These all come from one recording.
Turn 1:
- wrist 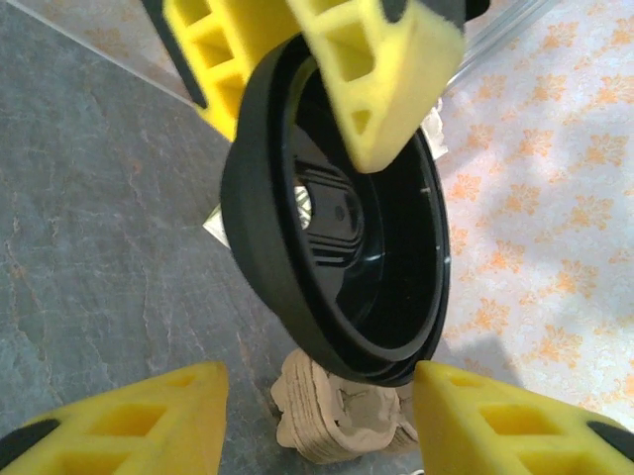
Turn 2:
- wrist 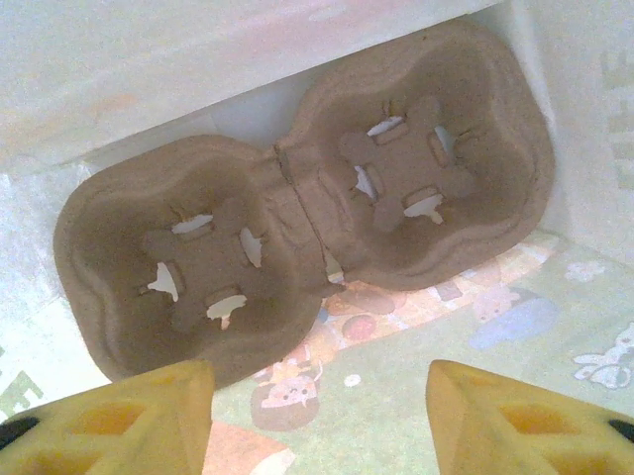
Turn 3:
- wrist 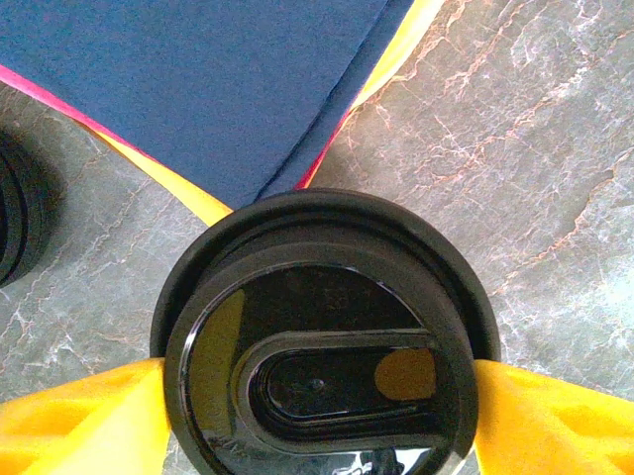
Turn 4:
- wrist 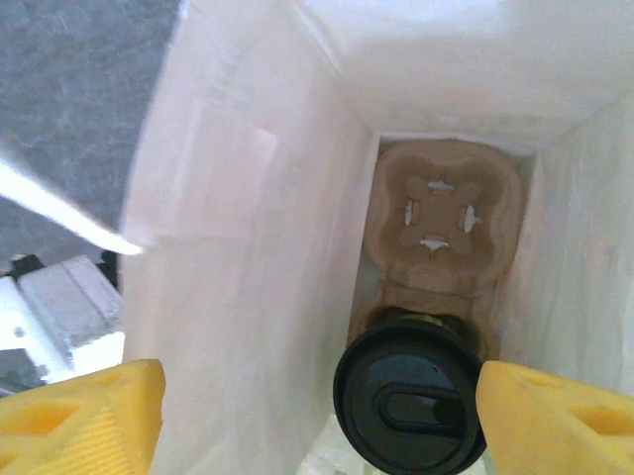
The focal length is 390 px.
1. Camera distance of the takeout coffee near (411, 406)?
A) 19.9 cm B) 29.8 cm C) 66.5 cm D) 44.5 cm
A
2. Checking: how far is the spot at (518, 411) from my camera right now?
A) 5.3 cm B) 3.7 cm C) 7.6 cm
C
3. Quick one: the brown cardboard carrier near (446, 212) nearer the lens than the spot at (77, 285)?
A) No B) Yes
A
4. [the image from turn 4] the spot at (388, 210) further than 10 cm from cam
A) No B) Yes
B
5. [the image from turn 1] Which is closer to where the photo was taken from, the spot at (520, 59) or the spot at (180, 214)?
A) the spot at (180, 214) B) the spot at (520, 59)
A
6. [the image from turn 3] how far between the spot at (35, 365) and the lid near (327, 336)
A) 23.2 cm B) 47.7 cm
A
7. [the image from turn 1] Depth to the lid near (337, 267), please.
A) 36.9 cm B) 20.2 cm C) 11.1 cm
C
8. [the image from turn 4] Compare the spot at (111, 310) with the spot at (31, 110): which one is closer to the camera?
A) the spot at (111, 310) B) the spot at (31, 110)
A
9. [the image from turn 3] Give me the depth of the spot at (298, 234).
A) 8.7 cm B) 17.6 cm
A
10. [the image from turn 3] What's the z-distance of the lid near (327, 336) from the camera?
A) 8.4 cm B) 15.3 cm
A
